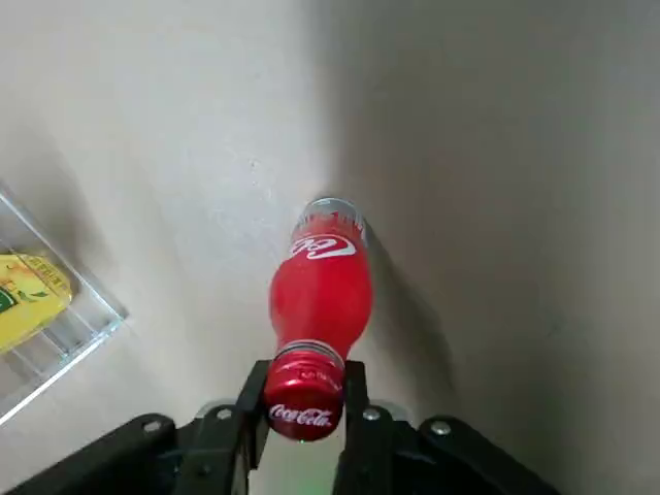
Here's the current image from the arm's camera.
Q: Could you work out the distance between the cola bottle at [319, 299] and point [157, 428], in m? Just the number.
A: 0.077
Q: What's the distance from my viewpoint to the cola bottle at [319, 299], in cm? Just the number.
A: 16.2
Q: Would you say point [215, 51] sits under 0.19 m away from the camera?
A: No
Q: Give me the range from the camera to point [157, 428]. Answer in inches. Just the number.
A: 4.0
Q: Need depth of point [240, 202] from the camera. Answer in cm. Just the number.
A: 29.9
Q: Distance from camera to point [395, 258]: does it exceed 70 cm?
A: No
